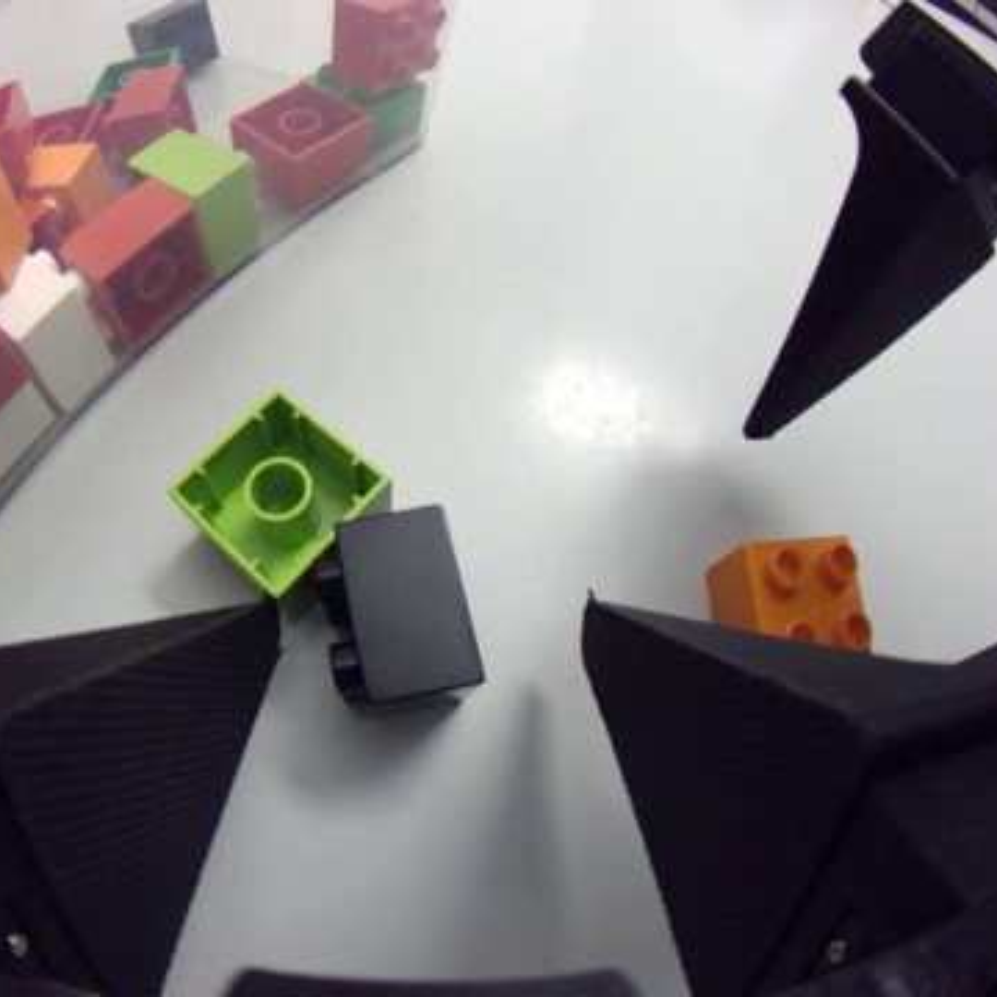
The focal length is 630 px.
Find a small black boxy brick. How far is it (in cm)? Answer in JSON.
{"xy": [400, 605], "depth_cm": 9.8}
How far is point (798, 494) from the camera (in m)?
0.147
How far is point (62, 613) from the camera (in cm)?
12.3
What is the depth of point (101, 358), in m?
0.139
